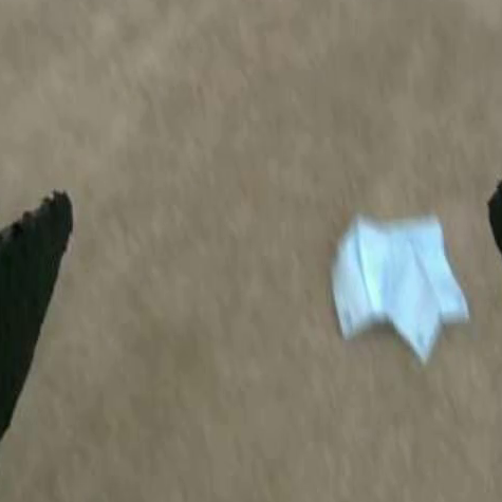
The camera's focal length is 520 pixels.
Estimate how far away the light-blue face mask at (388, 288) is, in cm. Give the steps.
Actual size ≈ 12.3 cm
Opposite edges: (332, 289), (460, 288)
Apparent size = √((460 - 332)² + (289 - 288)²) = 128 px
Distance from the camera = focal length × actual size / apparent size = 520 × 12.3 / 128 = 50.0 cm
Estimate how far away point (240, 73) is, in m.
0.596
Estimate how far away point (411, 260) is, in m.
0.475
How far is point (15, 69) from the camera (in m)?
0.546
